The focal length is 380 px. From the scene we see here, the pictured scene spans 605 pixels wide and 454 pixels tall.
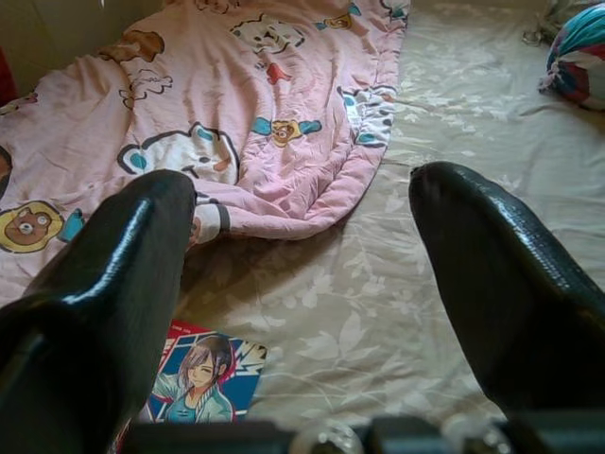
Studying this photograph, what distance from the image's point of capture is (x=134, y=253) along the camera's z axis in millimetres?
62

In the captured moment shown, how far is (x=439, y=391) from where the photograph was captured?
38.3 centimetres

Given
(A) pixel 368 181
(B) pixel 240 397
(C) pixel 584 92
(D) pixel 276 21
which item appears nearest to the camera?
(B) pixel 240 397

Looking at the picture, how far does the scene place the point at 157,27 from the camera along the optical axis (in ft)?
3.063

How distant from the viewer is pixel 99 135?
62.3 centimetres

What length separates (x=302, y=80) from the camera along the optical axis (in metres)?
0.770

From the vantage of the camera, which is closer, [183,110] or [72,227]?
[72,227]

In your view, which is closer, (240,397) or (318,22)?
(240,397)

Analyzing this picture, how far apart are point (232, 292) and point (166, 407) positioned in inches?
5.38

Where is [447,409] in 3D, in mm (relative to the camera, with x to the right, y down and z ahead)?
(144, 181, 372)

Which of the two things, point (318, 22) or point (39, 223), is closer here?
point (39, 223)

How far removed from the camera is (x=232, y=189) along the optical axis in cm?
46.7

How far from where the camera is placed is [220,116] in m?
0.668

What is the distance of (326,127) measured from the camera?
2.181 ft

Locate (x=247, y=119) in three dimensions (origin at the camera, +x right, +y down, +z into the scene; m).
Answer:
(-0.095, -0.183, 0.663)

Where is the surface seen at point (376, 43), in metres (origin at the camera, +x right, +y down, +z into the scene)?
(0.180, -0.434, 0.903)

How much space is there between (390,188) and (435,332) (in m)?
0.239

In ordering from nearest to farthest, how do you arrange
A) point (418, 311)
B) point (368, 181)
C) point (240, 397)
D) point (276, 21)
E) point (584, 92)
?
point (240, 397)
point (418, 311)
point (368, 181)
point (584, 92)
point (276, 21)

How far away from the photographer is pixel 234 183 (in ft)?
1.788

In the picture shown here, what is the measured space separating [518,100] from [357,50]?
36.6cm

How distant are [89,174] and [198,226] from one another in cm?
27.5

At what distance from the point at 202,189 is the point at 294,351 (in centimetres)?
21.0

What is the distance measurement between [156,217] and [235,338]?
350mm
